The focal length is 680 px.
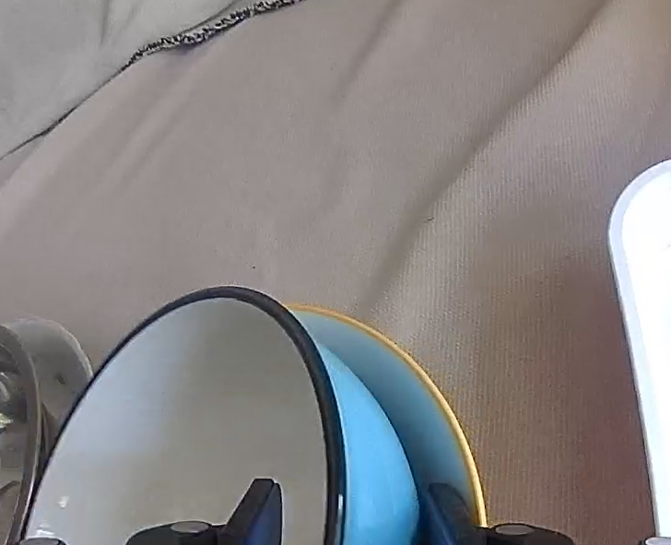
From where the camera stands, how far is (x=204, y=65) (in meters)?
0.49

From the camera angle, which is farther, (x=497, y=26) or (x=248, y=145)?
(x=248, y=145)

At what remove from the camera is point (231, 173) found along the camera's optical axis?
1.257 feet

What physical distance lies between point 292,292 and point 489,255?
90 mm

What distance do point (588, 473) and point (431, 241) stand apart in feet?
0.37

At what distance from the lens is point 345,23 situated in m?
0.43

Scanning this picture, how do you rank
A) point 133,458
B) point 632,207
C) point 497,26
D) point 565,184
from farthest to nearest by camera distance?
point 497,26 → point 565,184 → point 632,207 → point 133,458

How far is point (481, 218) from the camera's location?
10.66 inches

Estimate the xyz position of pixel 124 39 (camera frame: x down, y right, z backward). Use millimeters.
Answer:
(-203, -180, -551)

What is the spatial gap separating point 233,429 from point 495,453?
99 mm

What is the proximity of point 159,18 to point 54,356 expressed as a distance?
36.1cm

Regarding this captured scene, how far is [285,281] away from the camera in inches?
12.17

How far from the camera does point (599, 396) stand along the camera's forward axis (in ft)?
0.69

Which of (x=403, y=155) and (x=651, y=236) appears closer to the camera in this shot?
(x=651, y=236)

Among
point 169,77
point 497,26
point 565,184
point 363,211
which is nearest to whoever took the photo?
point 565,184

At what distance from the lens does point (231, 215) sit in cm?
36.0

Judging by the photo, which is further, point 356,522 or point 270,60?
point 270,60

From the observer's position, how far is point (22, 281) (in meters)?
0.44

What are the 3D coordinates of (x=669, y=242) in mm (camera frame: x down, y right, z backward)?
(-12, 114, -217)

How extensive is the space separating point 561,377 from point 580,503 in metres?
0.04

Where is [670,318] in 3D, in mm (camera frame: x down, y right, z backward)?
(14, 112, -212)

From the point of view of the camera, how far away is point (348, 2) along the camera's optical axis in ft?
1.48

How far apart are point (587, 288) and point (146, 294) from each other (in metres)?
0.23
